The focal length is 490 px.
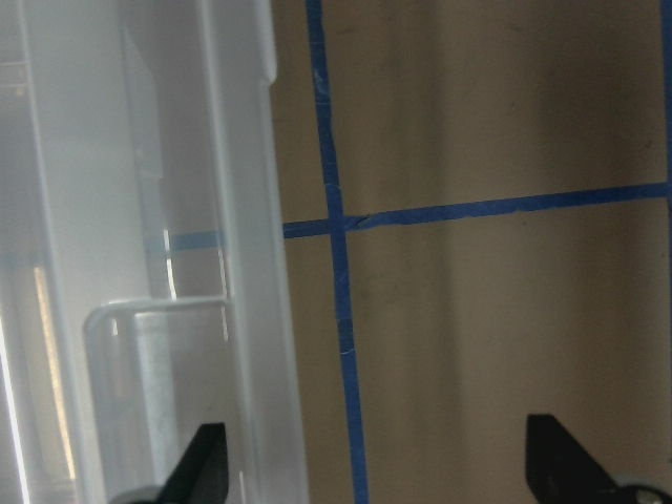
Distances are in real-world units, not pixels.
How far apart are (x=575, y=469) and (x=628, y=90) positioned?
0.300m

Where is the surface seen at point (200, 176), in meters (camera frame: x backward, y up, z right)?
(-0.302, 0.047, -0.085)

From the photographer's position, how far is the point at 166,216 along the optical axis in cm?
30.1

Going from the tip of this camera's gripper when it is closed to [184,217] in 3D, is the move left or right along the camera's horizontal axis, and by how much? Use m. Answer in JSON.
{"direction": "left", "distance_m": 0.107}

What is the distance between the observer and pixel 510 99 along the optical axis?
0.320m

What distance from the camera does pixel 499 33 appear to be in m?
0.315

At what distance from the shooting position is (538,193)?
32.8 cm

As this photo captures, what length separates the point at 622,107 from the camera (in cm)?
32.8

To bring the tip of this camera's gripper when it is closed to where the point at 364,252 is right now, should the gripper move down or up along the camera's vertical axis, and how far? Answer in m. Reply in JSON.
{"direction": "up", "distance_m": 0.057}

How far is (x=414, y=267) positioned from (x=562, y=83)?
0.156 metres

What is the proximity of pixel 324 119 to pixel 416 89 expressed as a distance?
62 mm

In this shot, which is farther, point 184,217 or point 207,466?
point 184,217

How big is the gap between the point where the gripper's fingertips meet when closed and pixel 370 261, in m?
0.168

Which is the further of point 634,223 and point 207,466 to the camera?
point 634,223

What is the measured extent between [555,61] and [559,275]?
0.143 metres

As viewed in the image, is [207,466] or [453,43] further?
[453,43]

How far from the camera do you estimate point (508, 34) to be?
0.315m

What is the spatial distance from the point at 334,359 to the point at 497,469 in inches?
5.63

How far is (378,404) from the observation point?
13.01 inches

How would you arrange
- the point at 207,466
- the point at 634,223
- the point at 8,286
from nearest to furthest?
the point at 207,466
the point at 8,286
the point at 634,223

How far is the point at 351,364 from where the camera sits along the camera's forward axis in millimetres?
326

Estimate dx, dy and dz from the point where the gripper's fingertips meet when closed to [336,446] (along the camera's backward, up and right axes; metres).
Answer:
(-0.170, -0.074, -0.013)

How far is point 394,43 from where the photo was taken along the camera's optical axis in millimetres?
308

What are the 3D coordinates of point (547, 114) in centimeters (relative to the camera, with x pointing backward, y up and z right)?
(-32.3, 9.1, 13.9)

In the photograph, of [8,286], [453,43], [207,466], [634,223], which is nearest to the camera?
[207,466]

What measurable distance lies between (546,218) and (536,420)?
0.221m

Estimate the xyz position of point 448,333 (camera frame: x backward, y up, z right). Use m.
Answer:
(-0.331, -0.055, 0.075)
